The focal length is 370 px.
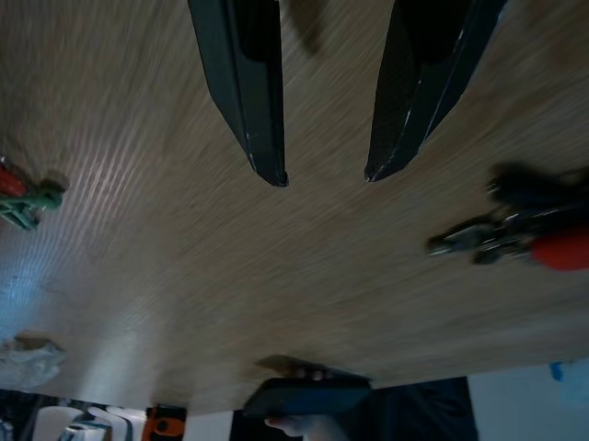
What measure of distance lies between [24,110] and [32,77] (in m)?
0.020

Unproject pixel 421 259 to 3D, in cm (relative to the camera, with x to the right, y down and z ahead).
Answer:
(8.3, 2.8, 24.2)

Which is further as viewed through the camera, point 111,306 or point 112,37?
point 111,306

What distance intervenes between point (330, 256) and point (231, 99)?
18.5 cm

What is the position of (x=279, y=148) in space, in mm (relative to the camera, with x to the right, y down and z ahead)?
(-4, -15, 85)

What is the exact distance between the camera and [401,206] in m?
0.196

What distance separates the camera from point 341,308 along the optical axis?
0.325 m

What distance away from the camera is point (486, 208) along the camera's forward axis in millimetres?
190

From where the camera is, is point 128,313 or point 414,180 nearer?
point 414,180

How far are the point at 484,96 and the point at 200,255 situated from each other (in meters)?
0.188

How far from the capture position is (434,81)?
0.067 m

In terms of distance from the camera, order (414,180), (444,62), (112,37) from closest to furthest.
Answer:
(444,62)
(112,37)
(414,180)

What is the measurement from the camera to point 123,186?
0.190 m

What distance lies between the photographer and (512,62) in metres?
0.128

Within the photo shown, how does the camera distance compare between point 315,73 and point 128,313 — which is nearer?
point 315,73

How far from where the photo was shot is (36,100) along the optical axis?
0.492 ft

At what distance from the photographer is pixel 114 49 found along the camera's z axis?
0.131m

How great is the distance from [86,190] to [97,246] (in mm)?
63

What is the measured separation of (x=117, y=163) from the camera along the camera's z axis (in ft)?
0.578

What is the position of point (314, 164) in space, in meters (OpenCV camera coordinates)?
(0.009, -0.024, 0.175)

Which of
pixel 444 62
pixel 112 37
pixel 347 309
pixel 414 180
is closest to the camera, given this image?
pixel 444 62

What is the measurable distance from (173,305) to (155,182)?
0.587 feet
